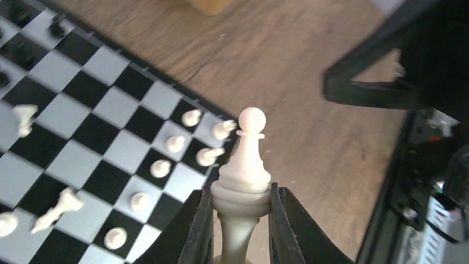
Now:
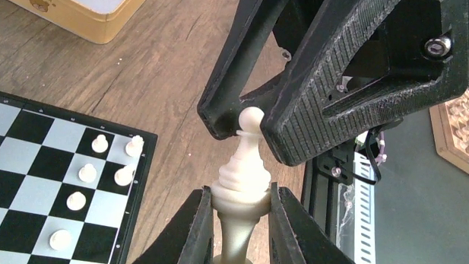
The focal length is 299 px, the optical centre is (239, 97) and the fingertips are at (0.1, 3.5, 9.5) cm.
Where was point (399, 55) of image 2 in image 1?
out of view
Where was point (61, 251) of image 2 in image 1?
[138, 213]
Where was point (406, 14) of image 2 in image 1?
out of view
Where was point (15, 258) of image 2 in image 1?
[100, 205]
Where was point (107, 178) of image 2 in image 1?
[191, 154]
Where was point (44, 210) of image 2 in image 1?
[131, 168]
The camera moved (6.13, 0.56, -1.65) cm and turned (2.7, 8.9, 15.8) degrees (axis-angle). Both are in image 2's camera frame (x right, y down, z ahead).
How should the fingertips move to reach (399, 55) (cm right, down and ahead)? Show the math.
Match in image 1: out of view, so can't triangulate
Estimated depth ≈ 10.2 cm
Right of the camera = (x - centre x) × depth / focal length = (399 - 239) × 10.2 / 299 = 5.5 cm
Down from the camera = (y - centre y) × depth / focal length = (55 - 97) × 10.2 / 299 = -1.4 cm
Offset = (right, down, depth) - fingertips = (5.5, -1.4, 10.2) - (0.1, 3.5, 9.5) = (5.4, -4.9, 0.7) cm
Between the fingers? no
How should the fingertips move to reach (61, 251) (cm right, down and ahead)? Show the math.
Match in image 1: (138, 213)
Lens distortion: small
Corrected for the turn = (138, 213) rotated by (-2.7, -8.9, -15.8) degrees = (122, 269)
Parallax in x = 122 - 61 = 61 px
Pixels from centre = 122 - 239 = -117 px
Depth = (focal length × move right - pixels from centre × move ahead) / parallax = (299 × 6.13 - (-117) × (-1.65)) / 61 = (1832.87 - 193.05) / 61 = 1639.82 / 61 = 26.9 cm
Right of the camera ≈ -16.3 cm
Down from the camera ≈ 14.0 cm
Offset = (right, down, depth) - fingertips = (-16.3, 14.0, 26.9) - (0.1, 3.5, 9.5) = (-16.4, 10.5, 17.4) cm
Between the fingers? no
